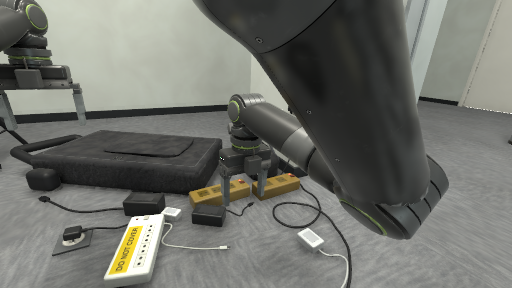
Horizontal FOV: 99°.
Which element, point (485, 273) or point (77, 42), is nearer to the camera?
point (485, 273)

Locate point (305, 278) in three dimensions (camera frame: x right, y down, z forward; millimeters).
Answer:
(128, 348, 571)

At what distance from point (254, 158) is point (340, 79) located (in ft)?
1.17

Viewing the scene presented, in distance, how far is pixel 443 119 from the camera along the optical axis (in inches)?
98.74

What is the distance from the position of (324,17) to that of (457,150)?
2.01 m

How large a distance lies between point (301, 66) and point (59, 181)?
1.15 meters

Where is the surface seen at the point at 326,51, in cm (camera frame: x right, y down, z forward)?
(3.4, -4.5, 10.6)

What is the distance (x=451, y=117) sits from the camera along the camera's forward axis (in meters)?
2.64

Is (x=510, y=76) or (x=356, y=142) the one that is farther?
(x=510, y=76)

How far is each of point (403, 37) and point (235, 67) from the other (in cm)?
236.6

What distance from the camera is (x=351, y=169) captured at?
178mm

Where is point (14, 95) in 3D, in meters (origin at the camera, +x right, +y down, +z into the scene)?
(-1.787, -0.359, 1.631)

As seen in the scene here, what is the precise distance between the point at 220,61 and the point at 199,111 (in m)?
0.55

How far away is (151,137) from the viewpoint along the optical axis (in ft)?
3.64

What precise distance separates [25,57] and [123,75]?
1693 mm

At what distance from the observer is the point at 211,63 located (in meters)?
2.21

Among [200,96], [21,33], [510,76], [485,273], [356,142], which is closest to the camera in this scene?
[356,142]

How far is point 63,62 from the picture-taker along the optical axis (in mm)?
1697

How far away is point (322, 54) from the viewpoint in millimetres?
108

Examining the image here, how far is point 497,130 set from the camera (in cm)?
213.3

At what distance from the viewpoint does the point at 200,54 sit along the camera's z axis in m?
2.14

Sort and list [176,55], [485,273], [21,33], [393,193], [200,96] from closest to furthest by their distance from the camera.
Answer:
[393,193] < [21,33] < [485,273] < [176,55] < [200,96]

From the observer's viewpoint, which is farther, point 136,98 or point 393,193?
point 136,98
